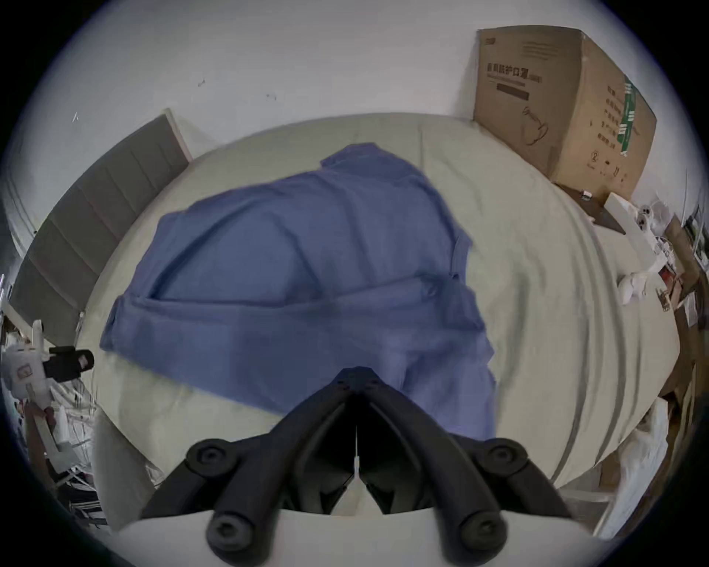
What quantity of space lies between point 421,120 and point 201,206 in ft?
2.620

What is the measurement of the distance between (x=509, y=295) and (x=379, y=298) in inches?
6.02

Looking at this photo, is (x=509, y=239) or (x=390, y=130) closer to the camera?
(x=509, y=239)

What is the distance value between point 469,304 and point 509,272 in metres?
0.086

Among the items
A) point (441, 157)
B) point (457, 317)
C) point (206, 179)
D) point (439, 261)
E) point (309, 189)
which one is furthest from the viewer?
point (206, 179)

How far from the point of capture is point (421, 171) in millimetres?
361

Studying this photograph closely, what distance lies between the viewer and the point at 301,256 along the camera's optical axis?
0.861ft

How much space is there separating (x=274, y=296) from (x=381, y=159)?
1.188 feet

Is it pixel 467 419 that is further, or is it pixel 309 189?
pixel 309 189

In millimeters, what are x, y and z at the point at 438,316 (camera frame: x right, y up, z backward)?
(83, -33, -196)

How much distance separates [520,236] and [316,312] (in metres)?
0.309

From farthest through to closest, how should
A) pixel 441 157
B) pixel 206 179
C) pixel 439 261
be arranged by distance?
pixel 206 179 > pixel 441 157 > pixel 439 261

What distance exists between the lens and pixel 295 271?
25.0cm

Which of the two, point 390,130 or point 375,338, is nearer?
point 375,338

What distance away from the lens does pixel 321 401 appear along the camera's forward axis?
0.076m

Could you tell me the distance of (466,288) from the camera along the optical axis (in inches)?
8.15

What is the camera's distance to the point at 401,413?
66 millimetres

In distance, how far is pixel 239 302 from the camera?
0.228 m

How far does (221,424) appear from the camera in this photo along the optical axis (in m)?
0.157

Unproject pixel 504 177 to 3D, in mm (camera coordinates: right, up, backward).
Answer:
(330, 234, -347)

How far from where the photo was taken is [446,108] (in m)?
0.677

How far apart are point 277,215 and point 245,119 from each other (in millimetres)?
894

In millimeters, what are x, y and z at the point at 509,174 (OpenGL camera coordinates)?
(363, 256, -359)
